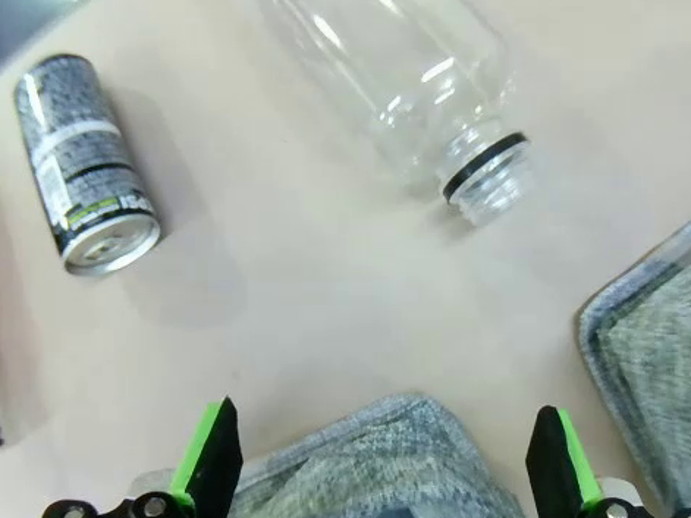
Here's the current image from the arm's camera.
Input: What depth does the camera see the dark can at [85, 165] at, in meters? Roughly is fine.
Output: 0.23m
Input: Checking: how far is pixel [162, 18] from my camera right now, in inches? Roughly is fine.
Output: 11in
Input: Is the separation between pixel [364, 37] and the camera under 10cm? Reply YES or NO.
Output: NO
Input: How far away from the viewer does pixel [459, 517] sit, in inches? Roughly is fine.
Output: 5in
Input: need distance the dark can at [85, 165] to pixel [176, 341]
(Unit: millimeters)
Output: 98mm
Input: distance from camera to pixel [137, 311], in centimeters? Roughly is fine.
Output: 26cm
